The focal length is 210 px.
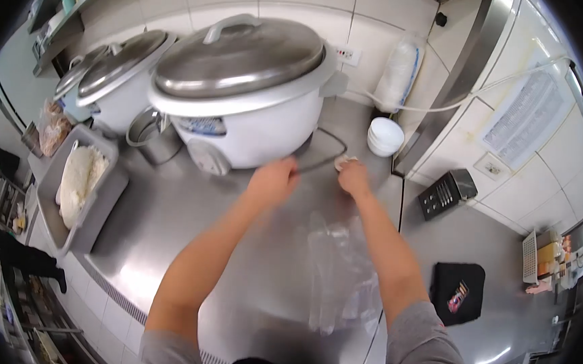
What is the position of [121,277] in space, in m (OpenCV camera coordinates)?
(-0.458, 0.251, 0.375)

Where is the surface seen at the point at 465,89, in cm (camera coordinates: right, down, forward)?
(34.8, -19.1, 27.3)

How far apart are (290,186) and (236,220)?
0.119 meters

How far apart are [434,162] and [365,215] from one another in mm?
296

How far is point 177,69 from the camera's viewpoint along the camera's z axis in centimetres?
33.2

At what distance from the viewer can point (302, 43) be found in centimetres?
36.2

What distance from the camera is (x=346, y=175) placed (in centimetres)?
47.4

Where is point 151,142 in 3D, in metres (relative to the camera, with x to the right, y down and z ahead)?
(-0.403, -0.120, 0.493)

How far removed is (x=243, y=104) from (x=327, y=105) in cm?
53.8

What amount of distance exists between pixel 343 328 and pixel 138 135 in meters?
0.798

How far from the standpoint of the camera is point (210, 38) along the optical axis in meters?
0.326

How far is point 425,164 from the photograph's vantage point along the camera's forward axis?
502 mm

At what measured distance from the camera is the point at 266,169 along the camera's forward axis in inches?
14.40

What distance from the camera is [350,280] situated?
1.353ft

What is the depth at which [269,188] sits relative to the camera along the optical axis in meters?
0.337

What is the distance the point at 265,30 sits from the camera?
372 millimetres
